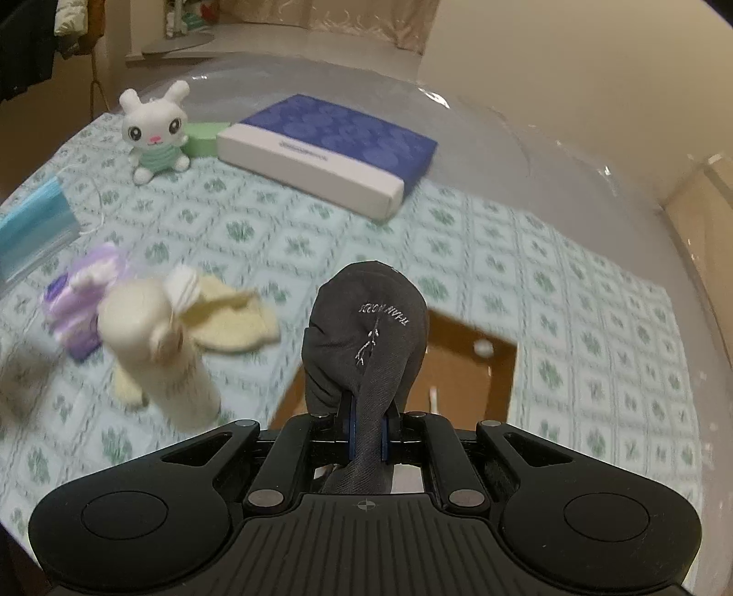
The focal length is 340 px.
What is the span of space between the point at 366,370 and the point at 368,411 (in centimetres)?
2.5

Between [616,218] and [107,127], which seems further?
[616,218]

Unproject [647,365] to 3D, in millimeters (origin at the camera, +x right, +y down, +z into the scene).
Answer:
(558, 97, 504)

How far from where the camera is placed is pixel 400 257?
50.5 centimetres

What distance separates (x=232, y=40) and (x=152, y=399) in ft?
5.858

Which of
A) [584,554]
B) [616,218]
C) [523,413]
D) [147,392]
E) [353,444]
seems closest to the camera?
[584,554]

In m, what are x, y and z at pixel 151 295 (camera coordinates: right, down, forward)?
(-0.147, -0.015, 0.202)

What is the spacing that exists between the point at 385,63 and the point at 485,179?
898mm

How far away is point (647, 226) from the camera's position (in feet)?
2.823

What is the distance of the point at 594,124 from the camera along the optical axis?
37.07 inches

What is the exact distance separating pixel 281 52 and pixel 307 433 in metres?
1.542

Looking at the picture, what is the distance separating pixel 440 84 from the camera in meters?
1.033

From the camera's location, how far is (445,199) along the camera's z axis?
619 millimetres

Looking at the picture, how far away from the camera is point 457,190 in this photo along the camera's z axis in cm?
64.6

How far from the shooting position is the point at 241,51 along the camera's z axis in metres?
1.055

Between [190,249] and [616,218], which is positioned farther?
[616,218]

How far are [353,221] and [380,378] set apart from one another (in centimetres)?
43.4

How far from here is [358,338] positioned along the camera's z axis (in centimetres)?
16.3

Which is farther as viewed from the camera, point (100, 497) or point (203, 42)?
point (203, 42)

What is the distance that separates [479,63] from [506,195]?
2.255 feet

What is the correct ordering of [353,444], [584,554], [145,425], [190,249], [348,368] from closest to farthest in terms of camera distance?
[584,554] → [353,444] → [348,368] → [145,425] → [190,249]

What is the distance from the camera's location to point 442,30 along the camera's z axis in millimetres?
860

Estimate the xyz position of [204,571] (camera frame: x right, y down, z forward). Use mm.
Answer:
(-25, 40, 38)
